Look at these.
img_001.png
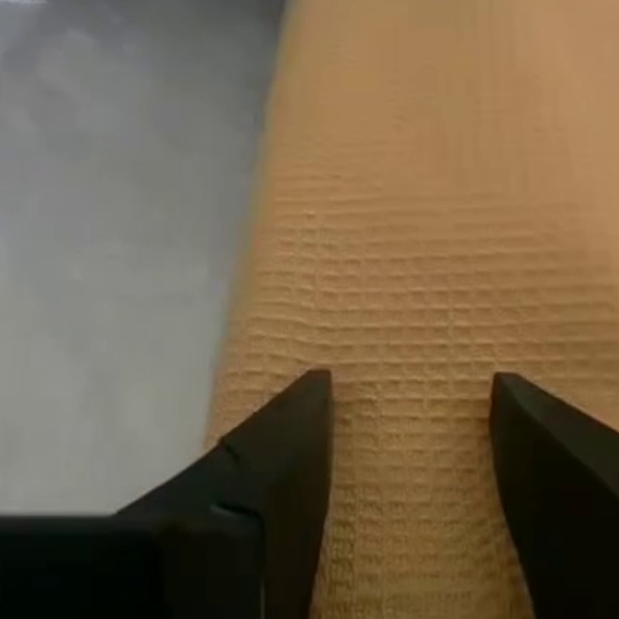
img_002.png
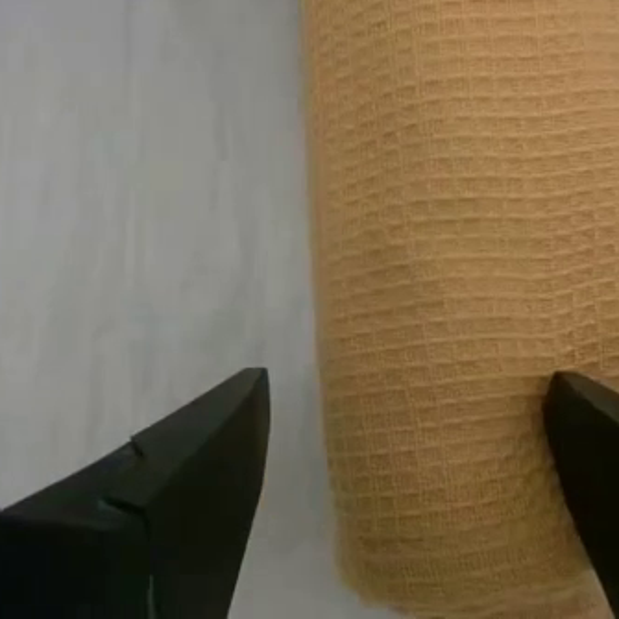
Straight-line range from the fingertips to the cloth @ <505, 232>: 33 mm.
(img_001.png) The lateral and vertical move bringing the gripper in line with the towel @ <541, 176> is 35 mm to the right and 29 mm up.
